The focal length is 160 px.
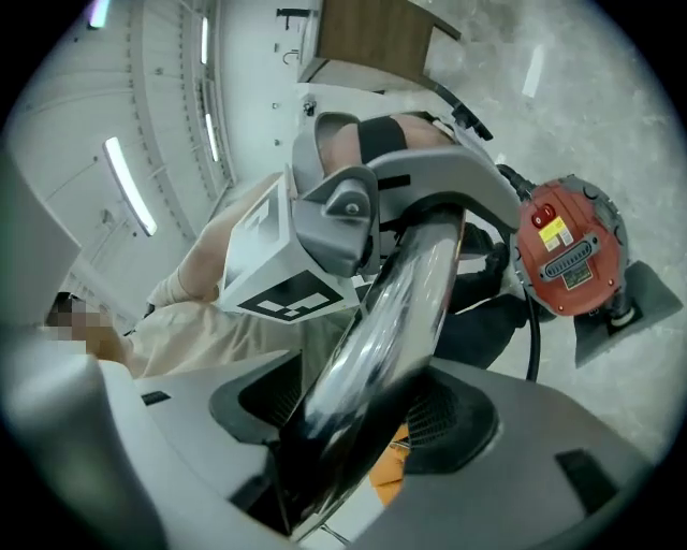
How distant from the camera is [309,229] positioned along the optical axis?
8.4cm

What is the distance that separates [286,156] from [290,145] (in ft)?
1.195

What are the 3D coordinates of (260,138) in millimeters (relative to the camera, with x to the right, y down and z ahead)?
(-2483, -4079, 3635)

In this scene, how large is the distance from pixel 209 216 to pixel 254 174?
242.8 centimetres

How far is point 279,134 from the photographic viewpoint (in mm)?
3764

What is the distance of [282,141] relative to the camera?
155.06 inches

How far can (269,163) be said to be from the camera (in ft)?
14.151

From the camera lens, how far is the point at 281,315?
0.126 metres

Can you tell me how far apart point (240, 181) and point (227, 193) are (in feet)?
2.937

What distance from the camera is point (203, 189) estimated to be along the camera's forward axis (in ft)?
9.618

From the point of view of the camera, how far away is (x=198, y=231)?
2622mm

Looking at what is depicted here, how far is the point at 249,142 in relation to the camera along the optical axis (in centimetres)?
361.1

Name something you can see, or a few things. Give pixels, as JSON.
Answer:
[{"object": "vacuum", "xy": [570, 254]}, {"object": "wand", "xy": [408, 290]}]

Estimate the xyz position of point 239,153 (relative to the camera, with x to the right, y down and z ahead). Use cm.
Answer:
(-317.8, -374.0, 374.6)
